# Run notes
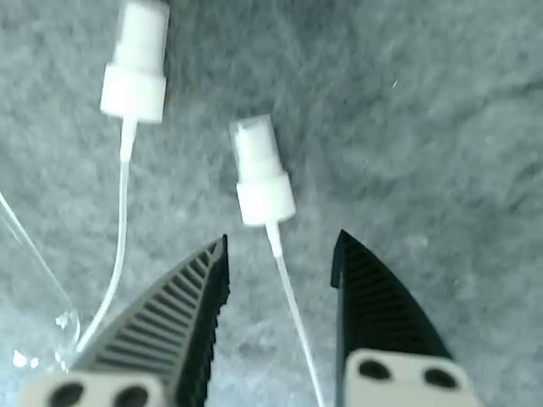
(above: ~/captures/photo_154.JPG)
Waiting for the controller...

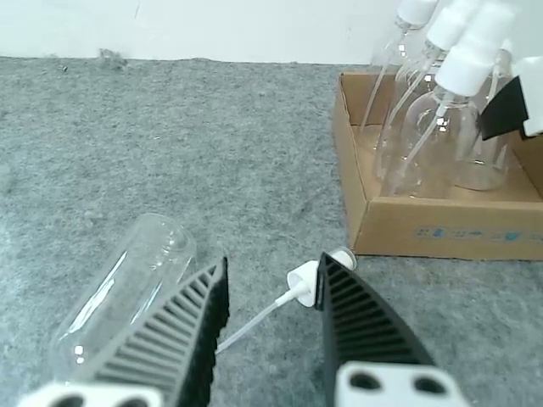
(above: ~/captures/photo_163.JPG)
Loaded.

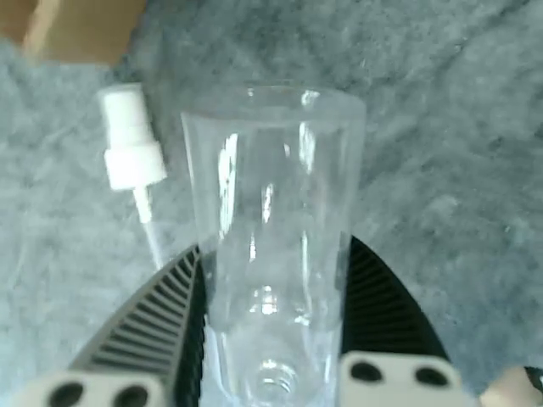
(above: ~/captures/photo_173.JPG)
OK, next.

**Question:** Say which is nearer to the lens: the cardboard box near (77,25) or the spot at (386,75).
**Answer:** the cardboard box near (77,25)

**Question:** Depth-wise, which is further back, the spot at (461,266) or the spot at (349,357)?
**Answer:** the spot at (461,266)

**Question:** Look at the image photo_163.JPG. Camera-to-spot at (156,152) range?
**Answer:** 0.346 meters

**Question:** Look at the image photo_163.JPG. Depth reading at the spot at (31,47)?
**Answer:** 0.463 meters

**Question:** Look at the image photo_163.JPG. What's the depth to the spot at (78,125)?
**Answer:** 0.375 meters

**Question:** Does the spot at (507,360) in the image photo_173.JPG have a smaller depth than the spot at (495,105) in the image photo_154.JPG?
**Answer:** no

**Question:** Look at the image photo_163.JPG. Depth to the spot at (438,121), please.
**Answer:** 0.218 meters

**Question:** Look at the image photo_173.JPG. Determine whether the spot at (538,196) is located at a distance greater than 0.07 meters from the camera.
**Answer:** yes

